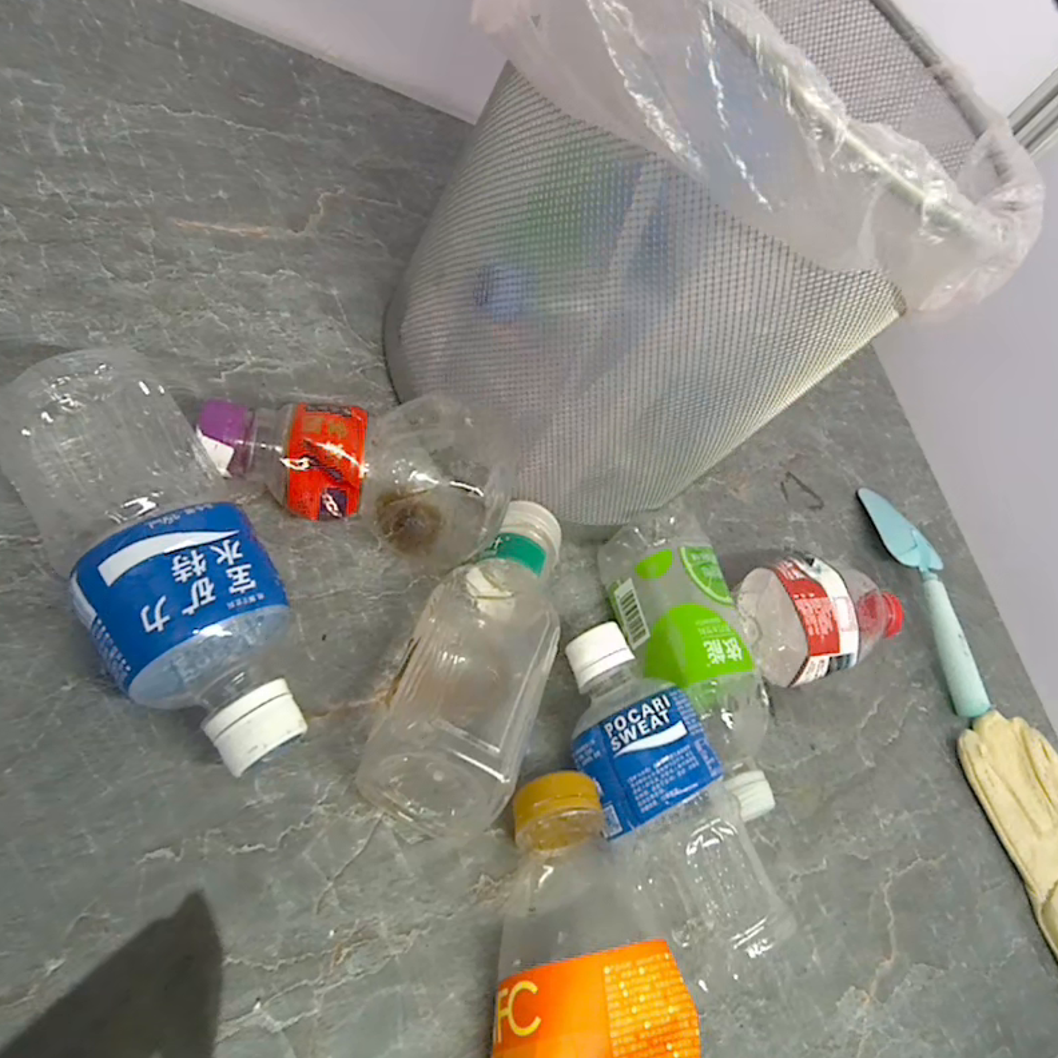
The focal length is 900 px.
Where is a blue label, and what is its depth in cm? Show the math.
Location: (645, 752)
Endpoints: (597, 784), (704, 731)
Apparent size = √((704 − 597)² + (784 − 731)²) = 119 px
Actual size ≈ 5.6 cm
Distance from the camera = focal length × actual size ÷ apparent size = 900 × 5.6 ÷ 119 = 42.4 cm
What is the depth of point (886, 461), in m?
0.861
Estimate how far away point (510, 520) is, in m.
0.482
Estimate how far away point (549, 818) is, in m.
0.408
